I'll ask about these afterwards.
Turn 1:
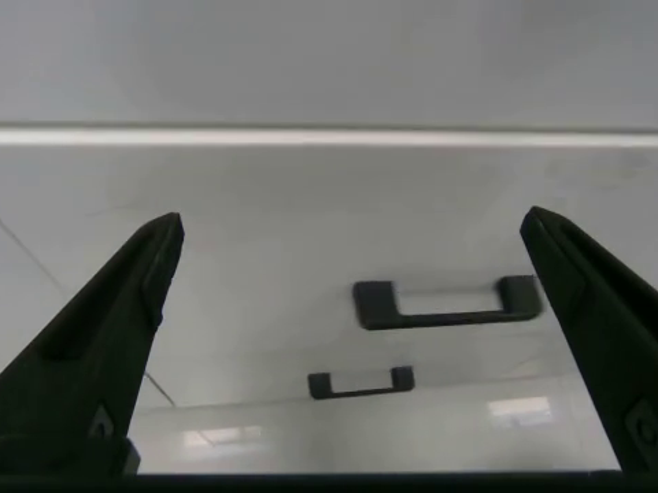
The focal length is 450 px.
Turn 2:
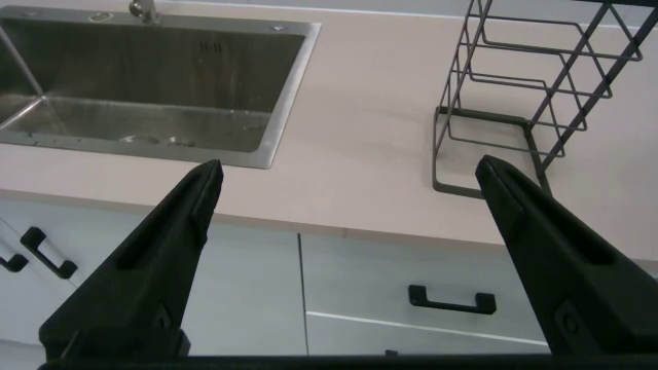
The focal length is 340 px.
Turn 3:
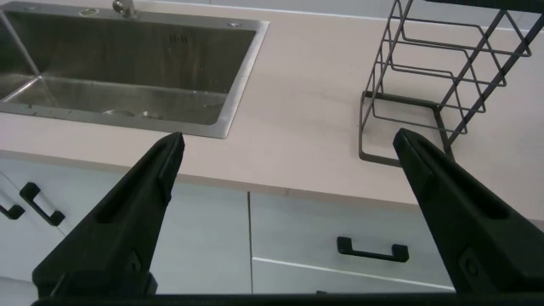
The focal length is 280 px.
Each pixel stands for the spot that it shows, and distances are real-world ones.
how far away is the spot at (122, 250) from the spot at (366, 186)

0.337 m

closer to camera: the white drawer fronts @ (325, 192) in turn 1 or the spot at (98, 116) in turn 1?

the spot at (98, 116) in turn 1

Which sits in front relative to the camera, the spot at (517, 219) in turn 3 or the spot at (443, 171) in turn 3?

the spot at (517, 219) in turn 3

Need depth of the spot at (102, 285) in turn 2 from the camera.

0.073 m

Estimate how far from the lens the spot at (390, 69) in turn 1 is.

0.144 m

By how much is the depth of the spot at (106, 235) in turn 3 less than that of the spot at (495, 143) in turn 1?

0.096 m

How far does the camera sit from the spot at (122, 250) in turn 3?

0.073 m

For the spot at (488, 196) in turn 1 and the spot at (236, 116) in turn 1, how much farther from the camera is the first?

0.042 m

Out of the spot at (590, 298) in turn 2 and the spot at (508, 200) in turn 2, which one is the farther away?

the spot at (508, 200) in turn 2

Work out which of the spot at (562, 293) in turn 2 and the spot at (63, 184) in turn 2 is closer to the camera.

the spot at (562, 293) in turn 2

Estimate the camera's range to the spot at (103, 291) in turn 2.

0.071 m

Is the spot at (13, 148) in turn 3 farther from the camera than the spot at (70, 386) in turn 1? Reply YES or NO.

YES

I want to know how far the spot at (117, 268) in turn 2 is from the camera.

0.077 m

